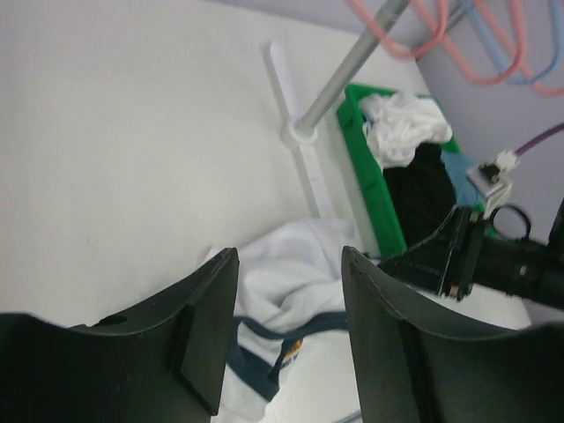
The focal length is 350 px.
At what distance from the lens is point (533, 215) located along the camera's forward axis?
2.312 ft

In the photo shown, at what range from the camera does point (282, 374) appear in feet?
1.352

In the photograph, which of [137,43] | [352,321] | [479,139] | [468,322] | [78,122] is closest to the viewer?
[468,322]

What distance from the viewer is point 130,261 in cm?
40.0

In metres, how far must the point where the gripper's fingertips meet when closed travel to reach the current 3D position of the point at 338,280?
0.298

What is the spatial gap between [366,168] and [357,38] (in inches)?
15.11

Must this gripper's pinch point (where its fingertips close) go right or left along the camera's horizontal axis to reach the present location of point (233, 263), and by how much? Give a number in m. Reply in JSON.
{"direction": "left", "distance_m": 0.022}

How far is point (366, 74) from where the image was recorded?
0.749 meters

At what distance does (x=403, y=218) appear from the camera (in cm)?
57.5

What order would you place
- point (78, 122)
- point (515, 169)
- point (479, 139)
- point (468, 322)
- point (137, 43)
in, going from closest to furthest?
point (468, 322) → point (78, 122) → point (137, 43) → point (515, 169) → point (479, 139)

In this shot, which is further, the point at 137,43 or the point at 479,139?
the point at 479,139

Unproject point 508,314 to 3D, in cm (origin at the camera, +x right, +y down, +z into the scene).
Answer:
(43.1, 19.8, 66.0)

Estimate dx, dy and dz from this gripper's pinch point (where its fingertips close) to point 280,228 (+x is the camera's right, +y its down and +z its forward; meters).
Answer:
(-0.009, 0.003, 0.314)

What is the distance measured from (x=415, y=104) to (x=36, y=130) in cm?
57.4

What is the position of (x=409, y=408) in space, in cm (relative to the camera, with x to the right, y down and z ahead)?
(2.5, 4.0, 6.9)

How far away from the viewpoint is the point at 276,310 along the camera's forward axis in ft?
1.216

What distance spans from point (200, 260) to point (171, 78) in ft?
0.933

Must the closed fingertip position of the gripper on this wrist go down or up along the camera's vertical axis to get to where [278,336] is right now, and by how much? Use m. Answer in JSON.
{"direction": "down", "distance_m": 0.110}

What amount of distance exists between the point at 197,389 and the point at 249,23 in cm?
68.6

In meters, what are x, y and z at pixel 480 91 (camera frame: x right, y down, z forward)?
(0.443, -0.276, 0.778)

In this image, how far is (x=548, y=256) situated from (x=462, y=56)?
0.632 meters

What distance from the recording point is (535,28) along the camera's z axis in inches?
26.55

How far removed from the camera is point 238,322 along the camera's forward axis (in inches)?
12.51

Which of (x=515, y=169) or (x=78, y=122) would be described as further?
(x=515, y=169)

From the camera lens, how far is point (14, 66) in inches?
16.74

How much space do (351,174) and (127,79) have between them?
383 millimetres

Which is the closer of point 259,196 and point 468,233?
point 468,233
